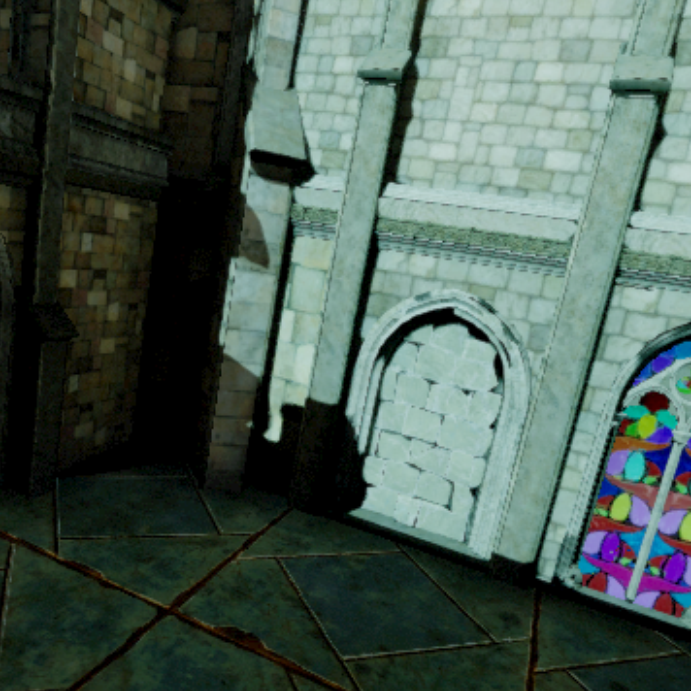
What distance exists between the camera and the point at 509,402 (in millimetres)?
9883

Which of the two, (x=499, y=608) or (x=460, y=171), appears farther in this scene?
(x=460, y=171)

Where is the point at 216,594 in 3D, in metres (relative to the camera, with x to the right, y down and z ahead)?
(-1.67, 3.20, 7.68)

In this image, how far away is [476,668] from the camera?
7459 mm

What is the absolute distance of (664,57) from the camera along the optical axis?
8.81 m

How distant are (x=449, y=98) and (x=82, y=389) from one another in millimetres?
7560

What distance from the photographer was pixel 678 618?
9535 mm

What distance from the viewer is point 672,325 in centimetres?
904

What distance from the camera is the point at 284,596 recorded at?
799 cm

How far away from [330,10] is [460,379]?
6.36 meters

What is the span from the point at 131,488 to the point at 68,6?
7.33 m

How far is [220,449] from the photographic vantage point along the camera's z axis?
35.2 ft

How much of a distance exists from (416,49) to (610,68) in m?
2.69

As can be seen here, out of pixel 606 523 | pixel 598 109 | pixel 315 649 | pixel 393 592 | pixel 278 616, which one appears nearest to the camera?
pixel 315 649

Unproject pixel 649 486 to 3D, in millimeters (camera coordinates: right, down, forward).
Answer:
(4374, 2092, 9763)

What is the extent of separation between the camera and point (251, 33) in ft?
33.5

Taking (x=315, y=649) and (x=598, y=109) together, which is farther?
(x=598, y=109)

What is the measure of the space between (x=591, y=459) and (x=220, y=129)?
8134 millimetres

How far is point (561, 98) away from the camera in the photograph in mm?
9441

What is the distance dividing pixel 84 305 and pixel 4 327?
4.83 ft

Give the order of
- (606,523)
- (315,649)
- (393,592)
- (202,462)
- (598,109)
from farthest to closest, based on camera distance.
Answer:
(202,462) → (606,523) → (598,109) → (393,592) → (315,649)

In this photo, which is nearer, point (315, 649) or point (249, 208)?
point (315, 649)

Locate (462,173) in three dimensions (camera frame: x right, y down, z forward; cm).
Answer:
(170, -257, 984)
